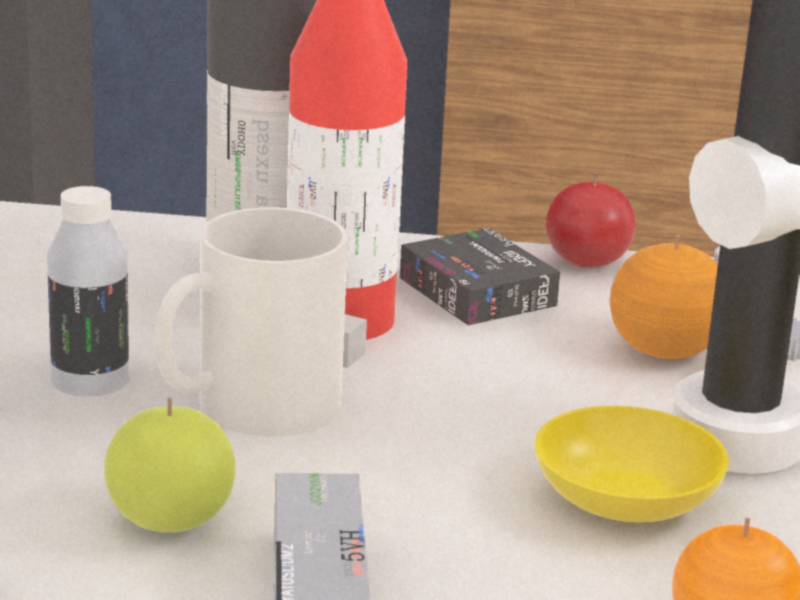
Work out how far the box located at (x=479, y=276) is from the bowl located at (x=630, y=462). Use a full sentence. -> The segment joining the box located at (x=479, y=276) and the bowl located at (x=630, y=462) has a length of 23.6cm.
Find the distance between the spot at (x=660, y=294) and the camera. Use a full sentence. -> The camera sees the spot at (x=660, y=294) at a depth of 120.5cm.
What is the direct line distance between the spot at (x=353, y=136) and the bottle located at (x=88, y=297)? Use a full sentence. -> The bottle located at (x=88, y=297) lies at a distance from the spot at (x=353, y=136) of about 19.9cm.
